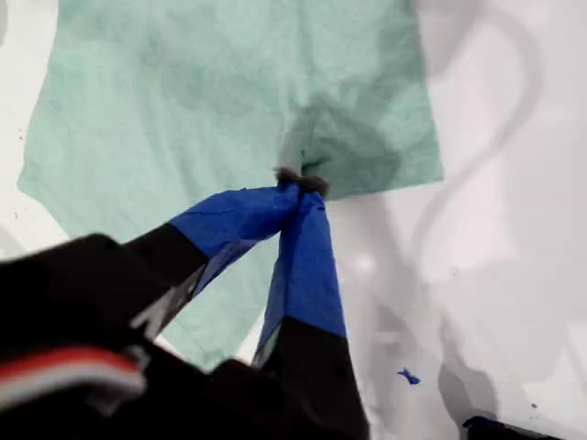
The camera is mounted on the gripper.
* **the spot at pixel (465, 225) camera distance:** 26.9 centimeters
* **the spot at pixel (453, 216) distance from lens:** 27.1 centimeters
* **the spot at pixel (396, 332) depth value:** 30.4 centimeters
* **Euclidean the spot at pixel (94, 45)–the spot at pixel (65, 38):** 2.6 centimeters
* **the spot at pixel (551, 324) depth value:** 26.3 centimeters
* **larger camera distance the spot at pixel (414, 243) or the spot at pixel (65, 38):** the spot at pixel (65, 38)
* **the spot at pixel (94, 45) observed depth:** 34.0 centimeters
